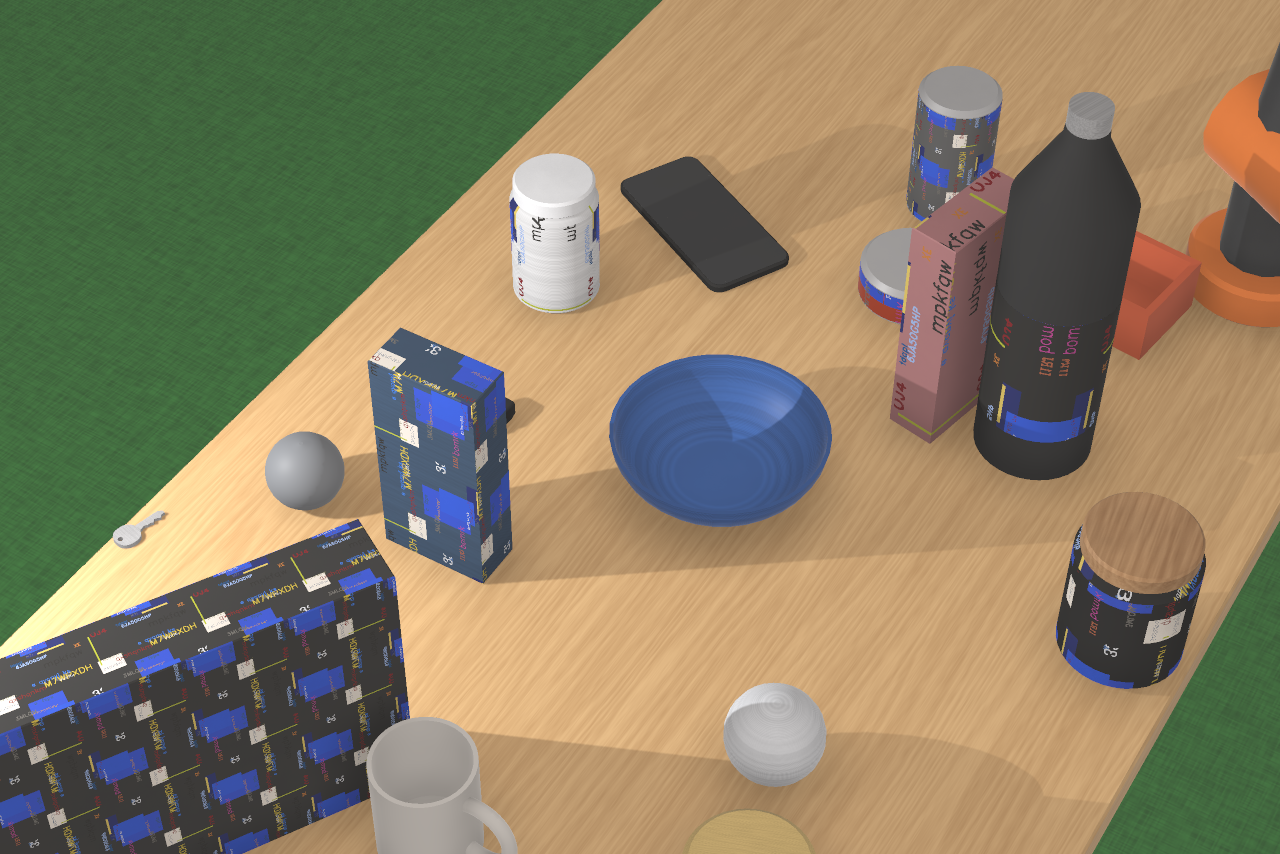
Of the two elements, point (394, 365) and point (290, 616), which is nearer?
point (290, 616)

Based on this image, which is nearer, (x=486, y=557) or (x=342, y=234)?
(x=486, y=557)

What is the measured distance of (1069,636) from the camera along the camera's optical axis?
159.0cm

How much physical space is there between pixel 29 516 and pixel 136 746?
144.6cm

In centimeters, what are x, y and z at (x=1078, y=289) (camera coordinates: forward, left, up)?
(159.6, -29.7, 9.3)

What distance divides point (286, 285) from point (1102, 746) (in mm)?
1710

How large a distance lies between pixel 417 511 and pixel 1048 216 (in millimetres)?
476

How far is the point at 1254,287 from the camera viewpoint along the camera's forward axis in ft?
5.996

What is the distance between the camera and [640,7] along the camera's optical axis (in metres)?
3.470

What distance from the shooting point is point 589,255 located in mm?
1819

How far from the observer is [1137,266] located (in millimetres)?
1869

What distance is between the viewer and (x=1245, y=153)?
176.8cm

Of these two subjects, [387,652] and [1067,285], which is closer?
[387,652]

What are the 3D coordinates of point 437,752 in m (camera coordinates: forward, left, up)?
(1.493, 0.128, -0.206)

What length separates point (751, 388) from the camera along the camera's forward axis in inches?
69.20

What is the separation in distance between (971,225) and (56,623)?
0.691 m

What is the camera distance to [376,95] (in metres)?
3.319
